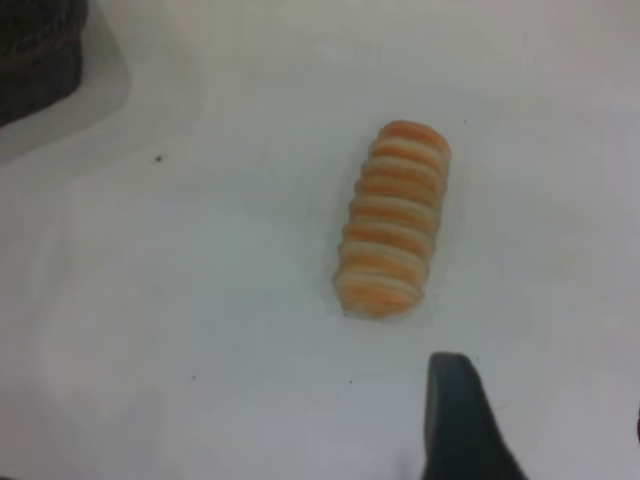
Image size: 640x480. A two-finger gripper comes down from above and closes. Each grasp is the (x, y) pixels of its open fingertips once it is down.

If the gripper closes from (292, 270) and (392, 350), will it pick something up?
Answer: No

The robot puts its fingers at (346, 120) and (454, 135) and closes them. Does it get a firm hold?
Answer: No

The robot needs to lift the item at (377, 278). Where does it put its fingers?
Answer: [[334, 209], [451, 236]]

